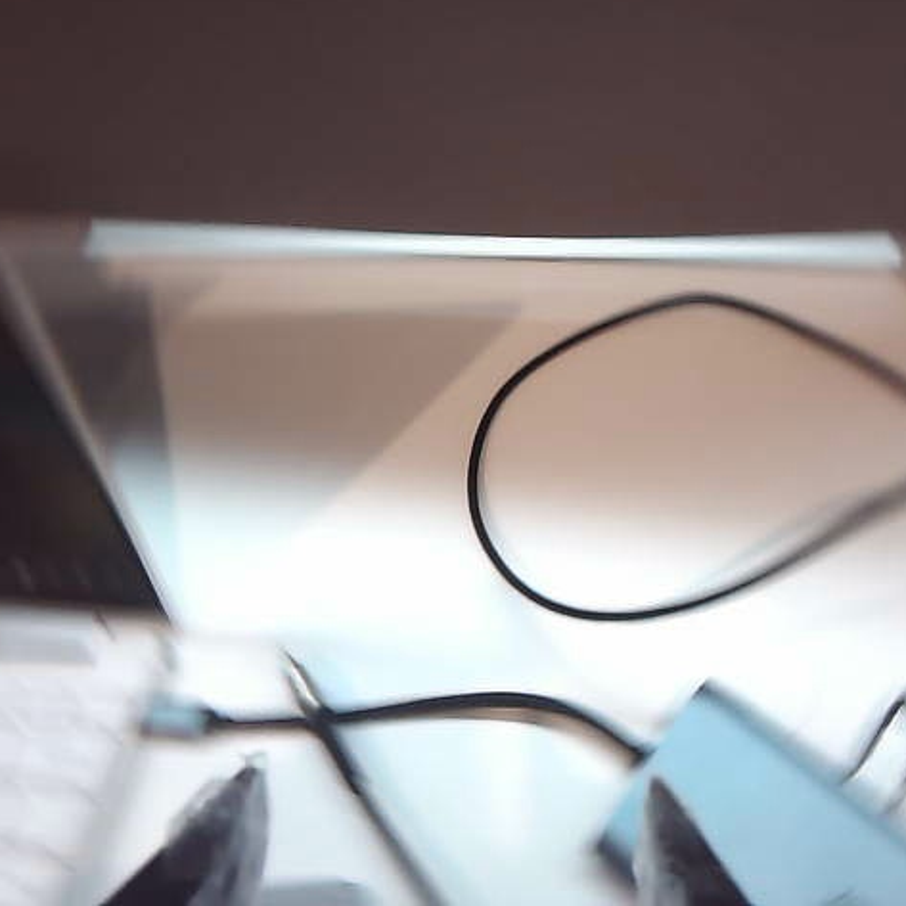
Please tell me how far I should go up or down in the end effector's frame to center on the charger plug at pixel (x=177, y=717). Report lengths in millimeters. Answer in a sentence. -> Go 132 mm down.
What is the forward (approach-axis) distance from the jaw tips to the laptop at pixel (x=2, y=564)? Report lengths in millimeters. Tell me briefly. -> Looks like 160 mm.
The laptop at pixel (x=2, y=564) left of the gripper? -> Yes
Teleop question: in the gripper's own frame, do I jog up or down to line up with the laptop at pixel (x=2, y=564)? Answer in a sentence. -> It's down in the gripper's frame.
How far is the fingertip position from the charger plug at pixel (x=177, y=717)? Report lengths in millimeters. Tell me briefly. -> My estimate: 207 mm.
